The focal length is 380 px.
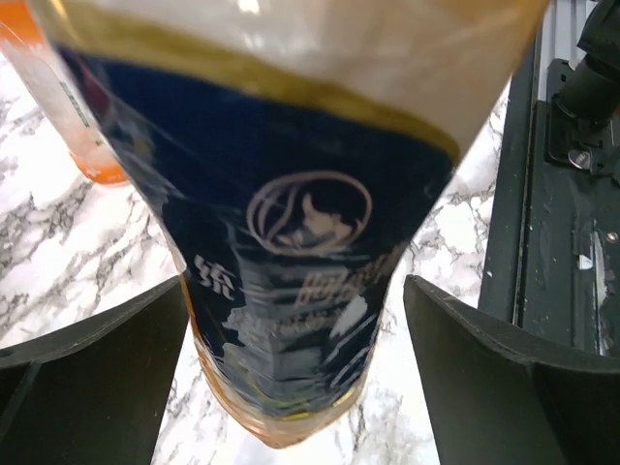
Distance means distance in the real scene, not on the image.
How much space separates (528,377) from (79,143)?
354 millimetres

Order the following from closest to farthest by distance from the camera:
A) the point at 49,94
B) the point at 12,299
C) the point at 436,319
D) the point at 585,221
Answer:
1. the point at 436,319
2. the point at 49,94
3. the point at 12,299
4. the point at 585,221

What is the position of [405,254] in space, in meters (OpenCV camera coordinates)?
(0.084, 0.016, 0.345)

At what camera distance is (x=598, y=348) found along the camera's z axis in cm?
30.6

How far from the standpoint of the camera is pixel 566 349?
0.076 m

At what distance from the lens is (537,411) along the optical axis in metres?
0.065

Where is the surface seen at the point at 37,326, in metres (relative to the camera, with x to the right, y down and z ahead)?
(-0.215, 0.070, 0.293)

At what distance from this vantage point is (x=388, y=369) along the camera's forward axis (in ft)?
0.953

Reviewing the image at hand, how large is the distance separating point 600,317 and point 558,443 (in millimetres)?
333

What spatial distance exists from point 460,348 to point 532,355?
0.024 metres

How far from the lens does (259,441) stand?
25.9cm

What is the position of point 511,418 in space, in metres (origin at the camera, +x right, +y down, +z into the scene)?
(0.039, 0.035, 0.073)

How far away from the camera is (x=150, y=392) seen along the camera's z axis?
0.112 metres

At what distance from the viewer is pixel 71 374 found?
0.075 metres

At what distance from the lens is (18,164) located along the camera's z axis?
14.81 inches

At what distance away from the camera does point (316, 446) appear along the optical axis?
0.261m

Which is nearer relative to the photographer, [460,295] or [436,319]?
[436,319]

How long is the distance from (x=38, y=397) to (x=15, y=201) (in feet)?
1.222

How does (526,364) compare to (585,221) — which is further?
(585,221)

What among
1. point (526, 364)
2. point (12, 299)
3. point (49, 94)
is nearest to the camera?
point (526, 364)

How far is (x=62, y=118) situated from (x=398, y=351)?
31.8 cm

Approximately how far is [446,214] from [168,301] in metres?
0.307

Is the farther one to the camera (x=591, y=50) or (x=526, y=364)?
(x=591, y=50)
